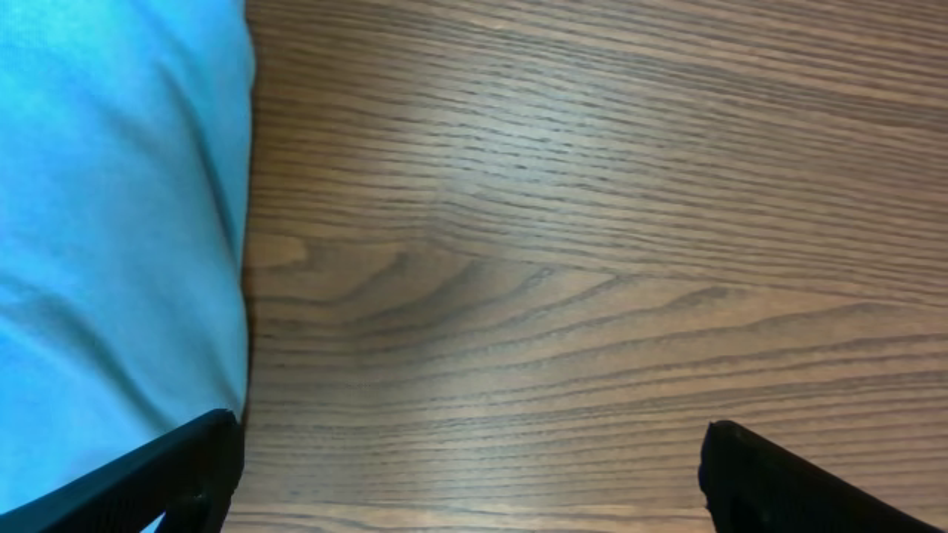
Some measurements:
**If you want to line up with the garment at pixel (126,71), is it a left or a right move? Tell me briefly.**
Left, as far as I can tell.

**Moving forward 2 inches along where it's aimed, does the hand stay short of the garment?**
Yes.

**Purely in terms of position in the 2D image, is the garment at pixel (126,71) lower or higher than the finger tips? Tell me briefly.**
In the 2D image, the garment at pixel (126,71) appears higher than the finger tips.

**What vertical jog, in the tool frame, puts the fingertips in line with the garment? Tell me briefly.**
2.4 inches up in the tool frame.

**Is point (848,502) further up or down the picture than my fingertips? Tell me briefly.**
Point (848,502) is further down in the picture.

